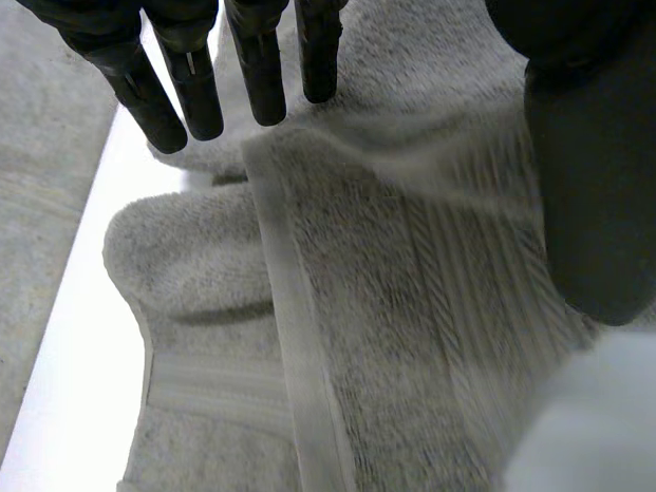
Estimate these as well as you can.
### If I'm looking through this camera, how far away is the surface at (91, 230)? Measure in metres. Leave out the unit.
0.522

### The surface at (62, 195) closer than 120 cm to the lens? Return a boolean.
true

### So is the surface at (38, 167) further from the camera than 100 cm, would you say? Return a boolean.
false

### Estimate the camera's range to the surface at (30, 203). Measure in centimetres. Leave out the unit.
52.5

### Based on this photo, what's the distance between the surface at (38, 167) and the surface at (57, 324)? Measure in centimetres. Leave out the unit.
20.9

